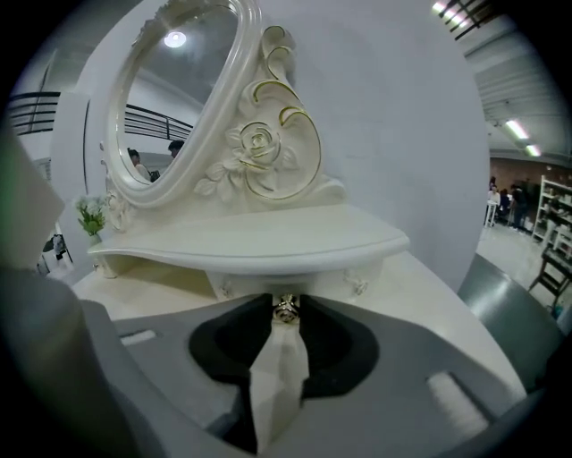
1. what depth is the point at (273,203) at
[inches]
approximately 8.2 in
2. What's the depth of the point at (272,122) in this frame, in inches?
approximately 6.6 in
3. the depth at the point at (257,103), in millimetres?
approximately 155 mm
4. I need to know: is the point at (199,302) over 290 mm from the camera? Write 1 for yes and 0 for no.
0
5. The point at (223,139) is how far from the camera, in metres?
approximately 0.178 m
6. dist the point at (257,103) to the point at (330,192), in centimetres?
approximately 17.5 cm
